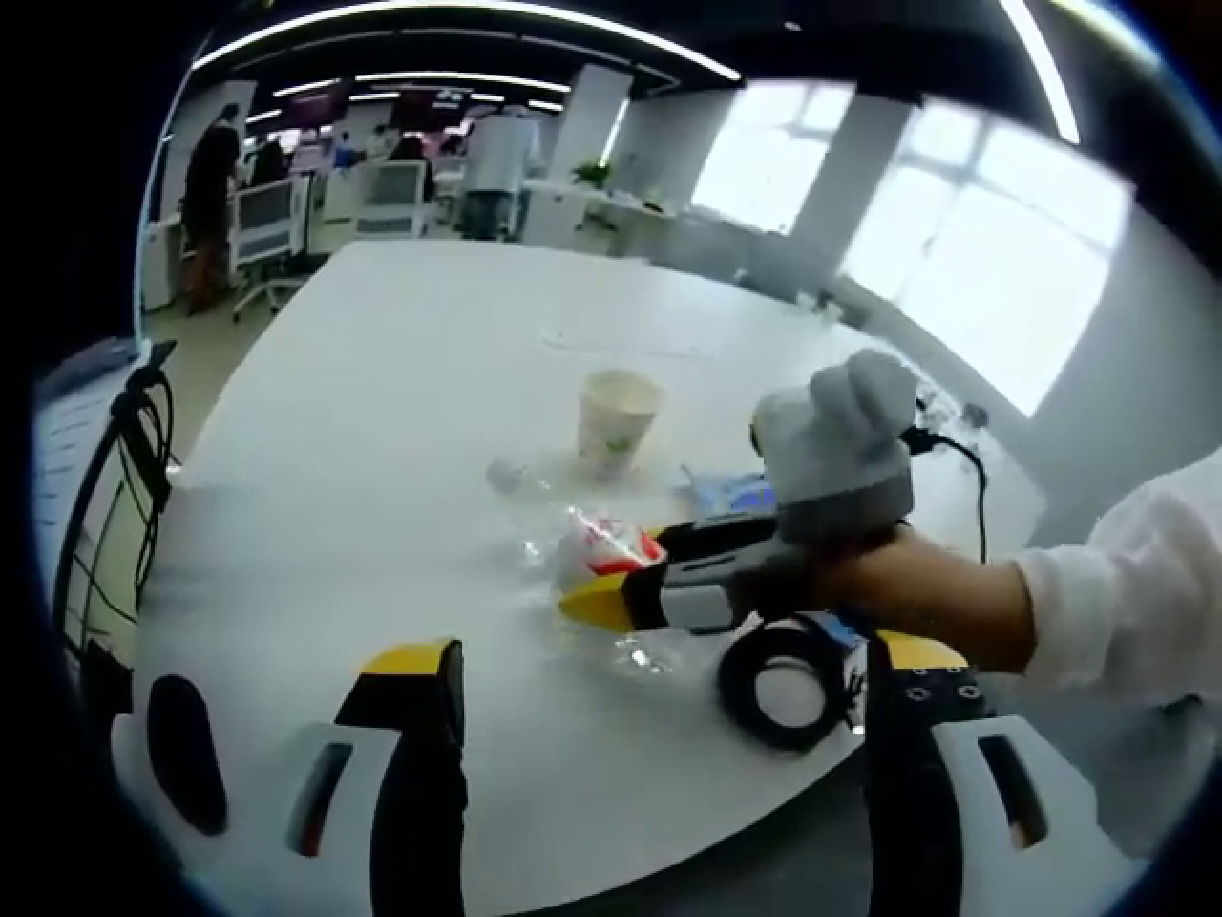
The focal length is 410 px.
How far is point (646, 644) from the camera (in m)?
0.26
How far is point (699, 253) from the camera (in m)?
2.12
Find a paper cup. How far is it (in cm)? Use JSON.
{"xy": [621, 402], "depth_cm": 35.0}
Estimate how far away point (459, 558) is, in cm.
26.4
